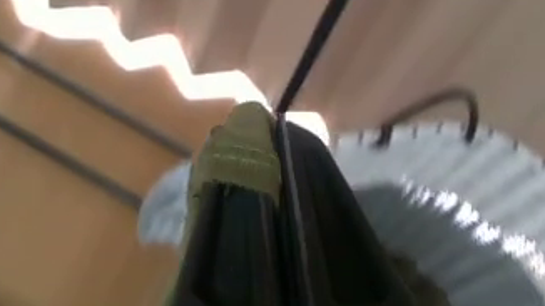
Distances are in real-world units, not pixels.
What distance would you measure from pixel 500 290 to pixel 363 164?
30.7 cm

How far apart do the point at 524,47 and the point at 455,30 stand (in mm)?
126

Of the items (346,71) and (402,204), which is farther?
(346,71)

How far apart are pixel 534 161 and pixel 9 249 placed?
803 mm

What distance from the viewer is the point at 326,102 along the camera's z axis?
1.219 metres

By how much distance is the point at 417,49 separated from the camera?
1.065m

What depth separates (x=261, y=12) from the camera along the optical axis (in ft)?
3.491

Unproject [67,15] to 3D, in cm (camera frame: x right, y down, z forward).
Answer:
(-44.6, -29.8, 115.9)

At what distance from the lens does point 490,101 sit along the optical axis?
3.693ft

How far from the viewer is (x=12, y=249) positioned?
2.880 feet

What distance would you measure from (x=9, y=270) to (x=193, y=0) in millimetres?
607

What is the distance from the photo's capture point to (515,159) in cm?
72.9

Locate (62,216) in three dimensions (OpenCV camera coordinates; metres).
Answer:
(-0.371, 0.112, 0.937)

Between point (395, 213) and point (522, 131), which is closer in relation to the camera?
point (395, 213)

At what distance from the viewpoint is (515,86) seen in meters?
1.084

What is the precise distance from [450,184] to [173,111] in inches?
23.13

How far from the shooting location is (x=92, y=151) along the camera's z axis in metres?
1.023

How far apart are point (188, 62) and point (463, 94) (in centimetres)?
57.2

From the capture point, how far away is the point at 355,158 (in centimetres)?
70.1

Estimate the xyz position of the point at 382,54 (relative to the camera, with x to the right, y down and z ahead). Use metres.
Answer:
(0.211, -0.192, 1.088)

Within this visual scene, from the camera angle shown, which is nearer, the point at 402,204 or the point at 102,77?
the point at 402,204
